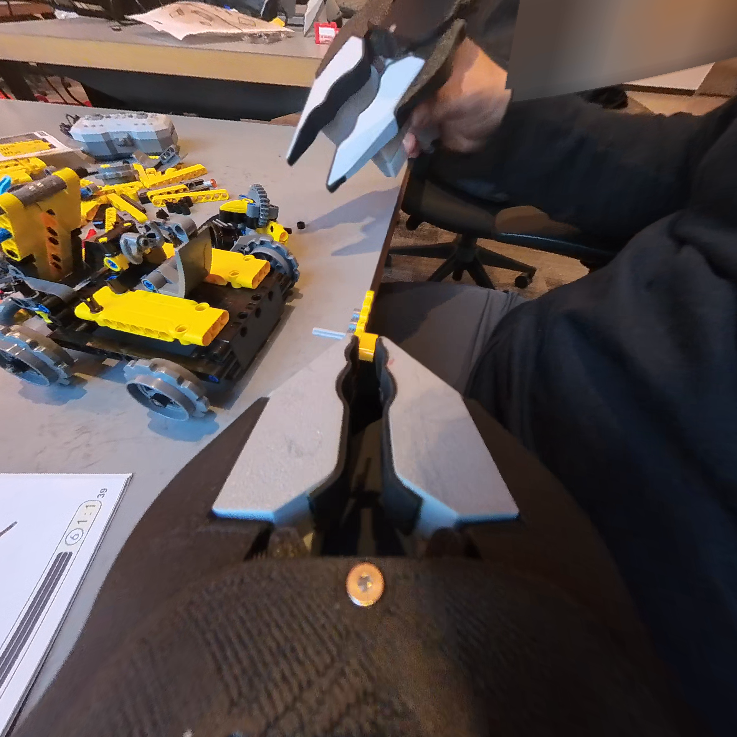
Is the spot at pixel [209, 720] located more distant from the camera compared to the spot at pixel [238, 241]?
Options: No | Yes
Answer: No
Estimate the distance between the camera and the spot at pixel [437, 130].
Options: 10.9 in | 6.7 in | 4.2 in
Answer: 10.9 in
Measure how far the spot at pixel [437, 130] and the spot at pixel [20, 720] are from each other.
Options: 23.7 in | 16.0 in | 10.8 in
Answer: 16.0 in
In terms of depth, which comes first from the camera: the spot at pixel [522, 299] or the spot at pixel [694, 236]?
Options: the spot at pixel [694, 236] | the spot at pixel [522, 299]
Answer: the spot at pixel [694, 236]
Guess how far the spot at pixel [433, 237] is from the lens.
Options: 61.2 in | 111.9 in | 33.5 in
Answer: 61.2 in
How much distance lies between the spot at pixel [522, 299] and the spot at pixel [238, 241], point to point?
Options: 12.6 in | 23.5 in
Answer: 12.6 in
